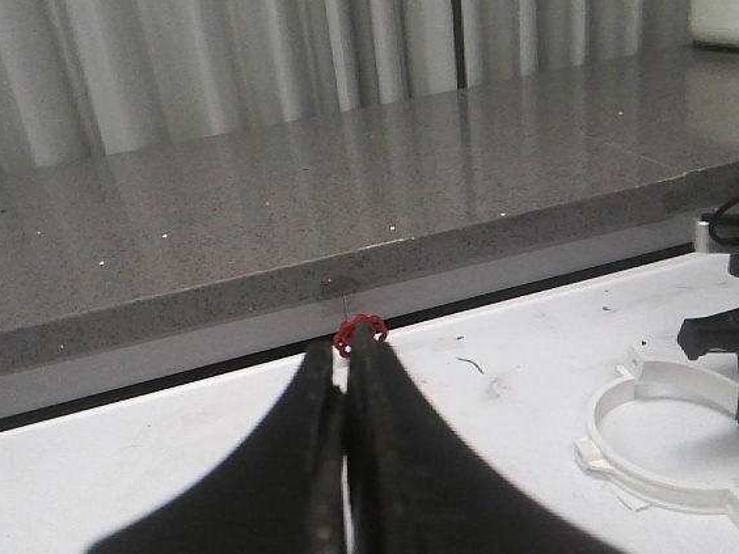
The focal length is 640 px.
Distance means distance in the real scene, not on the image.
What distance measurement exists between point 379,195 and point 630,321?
0.295 metres

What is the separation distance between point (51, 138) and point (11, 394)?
2.129 feet

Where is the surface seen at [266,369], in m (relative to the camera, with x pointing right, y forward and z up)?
(-0.099, 0.621, -0.089)

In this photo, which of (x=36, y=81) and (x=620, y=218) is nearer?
(x=620, y=218)

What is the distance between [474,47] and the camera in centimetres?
120.7

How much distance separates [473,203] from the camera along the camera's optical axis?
67.4cm

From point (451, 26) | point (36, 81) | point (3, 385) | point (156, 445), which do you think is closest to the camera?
point (156, 445)

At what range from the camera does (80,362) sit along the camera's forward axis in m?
0.585

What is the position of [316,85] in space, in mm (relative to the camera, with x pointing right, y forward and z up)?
(-99, 1185, 358)

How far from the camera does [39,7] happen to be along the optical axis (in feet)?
3.340

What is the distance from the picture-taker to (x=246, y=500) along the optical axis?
6.6 centimetres

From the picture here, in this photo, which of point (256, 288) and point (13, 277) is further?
point (13, 277)

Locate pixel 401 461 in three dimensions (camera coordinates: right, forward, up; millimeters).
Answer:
(4, 76, -21)

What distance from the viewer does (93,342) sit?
58.0 centimetres

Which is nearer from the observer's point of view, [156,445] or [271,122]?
[156,445]

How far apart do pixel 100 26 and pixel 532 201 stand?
77.3 cm

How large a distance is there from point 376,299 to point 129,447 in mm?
259

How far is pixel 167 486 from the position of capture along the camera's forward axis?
0.497 meters

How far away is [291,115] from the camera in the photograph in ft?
3.809

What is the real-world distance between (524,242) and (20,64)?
865 mm

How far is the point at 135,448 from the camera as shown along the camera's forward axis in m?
0.541

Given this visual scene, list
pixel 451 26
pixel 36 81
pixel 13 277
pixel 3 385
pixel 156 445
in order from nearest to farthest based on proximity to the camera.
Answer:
pixel 156 445 → pixel 3 385 → pixel 13 277 → pixel 36 81 → pixel 451 26

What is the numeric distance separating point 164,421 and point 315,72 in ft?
2.599
